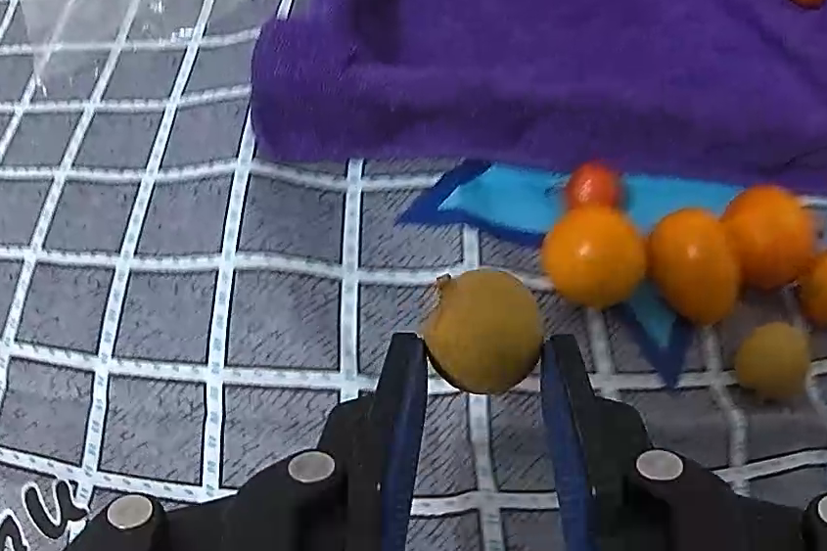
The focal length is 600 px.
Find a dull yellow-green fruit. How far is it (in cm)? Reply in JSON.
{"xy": [482, 329], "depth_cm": 11.3}
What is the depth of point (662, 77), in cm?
27.3
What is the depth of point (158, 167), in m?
0.212
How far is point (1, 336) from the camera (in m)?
0.159
